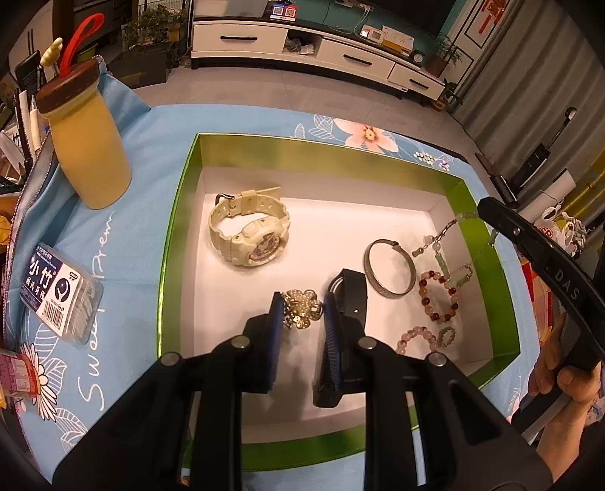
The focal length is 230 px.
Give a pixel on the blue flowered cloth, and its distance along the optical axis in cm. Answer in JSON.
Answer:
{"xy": [132, 245], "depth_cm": 16.3}

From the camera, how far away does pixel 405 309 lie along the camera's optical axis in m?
0.199

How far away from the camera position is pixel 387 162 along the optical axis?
0.625 feet

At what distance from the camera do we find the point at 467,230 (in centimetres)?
21.1

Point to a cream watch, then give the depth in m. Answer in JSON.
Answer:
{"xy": [247, 234], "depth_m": 0.152}

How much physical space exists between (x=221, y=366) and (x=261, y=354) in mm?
16

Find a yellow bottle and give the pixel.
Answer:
(89, 151)

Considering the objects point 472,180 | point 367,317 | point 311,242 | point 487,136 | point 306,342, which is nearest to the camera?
point 306,342

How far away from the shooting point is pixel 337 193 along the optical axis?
225 millimetres

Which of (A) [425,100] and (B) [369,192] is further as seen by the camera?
(A) [425,100]

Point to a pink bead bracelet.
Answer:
(416, 338)

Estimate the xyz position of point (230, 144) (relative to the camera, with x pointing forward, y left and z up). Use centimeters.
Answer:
(15.6, 5.3, 7.0)

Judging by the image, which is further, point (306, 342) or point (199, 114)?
point (199, 114)

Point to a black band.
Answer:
[349, 291]

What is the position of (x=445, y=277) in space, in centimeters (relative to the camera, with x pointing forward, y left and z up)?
(22.9, -16.5, -4.3)

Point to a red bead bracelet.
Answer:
(438, 298)

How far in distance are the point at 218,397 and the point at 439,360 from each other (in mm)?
73

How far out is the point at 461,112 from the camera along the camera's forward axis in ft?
5.996

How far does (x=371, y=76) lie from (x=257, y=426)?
1.953 m

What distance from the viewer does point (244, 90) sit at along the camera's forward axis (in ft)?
3.593

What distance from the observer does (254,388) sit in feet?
0.213

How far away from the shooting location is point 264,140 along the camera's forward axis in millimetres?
158

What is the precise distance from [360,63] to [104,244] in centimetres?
180.9
